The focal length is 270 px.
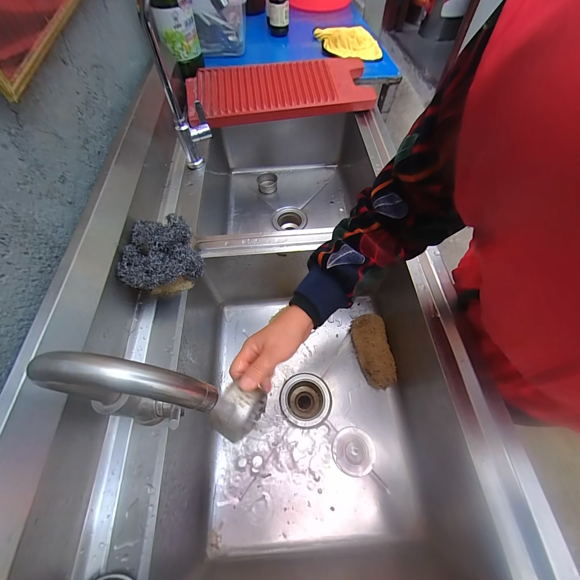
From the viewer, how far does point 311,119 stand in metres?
0.76

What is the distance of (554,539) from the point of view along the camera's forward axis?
309 mm

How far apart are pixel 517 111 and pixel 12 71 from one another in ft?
1.69

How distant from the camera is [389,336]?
2.054ft

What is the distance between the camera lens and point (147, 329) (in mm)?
452

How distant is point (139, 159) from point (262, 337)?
473 mm

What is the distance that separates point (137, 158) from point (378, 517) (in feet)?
2.70

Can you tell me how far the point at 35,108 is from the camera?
1.261ft

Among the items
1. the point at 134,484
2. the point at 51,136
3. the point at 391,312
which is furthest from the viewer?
the point at 391,312

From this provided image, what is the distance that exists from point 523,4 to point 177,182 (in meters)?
0.63

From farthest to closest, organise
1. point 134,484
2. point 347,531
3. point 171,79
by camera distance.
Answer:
point 171,79 > point 347,531 > point 134,484

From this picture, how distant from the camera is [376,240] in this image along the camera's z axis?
36.0cm

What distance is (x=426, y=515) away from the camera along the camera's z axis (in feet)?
1.55

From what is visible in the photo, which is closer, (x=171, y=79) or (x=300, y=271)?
(x=300, y=271)

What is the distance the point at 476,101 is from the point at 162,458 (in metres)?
0.49

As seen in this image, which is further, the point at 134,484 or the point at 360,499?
the point at 360,499

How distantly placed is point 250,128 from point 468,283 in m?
0.72

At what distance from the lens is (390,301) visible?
624mm

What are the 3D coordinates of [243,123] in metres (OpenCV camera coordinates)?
(-0.130, -0.470, 0.753)

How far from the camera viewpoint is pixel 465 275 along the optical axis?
0.44 metres

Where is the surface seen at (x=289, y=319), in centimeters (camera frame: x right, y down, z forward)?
(0.0, 3.7, 33.4)

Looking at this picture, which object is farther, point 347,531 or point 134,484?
point 347,531

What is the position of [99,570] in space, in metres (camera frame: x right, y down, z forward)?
(-0.220, 0.324, 0.308)
